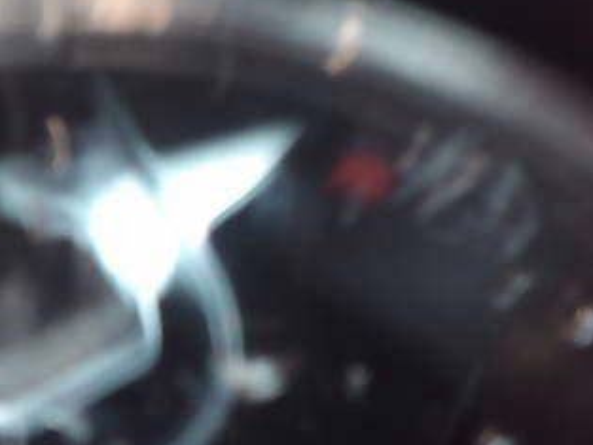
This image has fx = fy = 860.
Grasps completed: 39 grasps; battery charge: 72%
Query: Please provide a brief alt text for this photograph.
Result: Blurred glare on a dark, shiny surface
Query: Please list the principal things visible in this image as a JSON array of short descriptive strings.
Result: ["bright white glare", "small red spot", "pale curved band", "dark background"]
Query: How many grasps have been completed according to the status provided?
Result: A total of 39 grasps have been completed.
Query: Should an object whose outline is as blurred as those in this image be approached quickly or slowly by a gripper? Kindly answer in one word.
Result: Slowly
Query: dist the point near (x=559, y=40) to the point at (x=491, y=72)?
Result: The distance is about 3.3 centimeters.
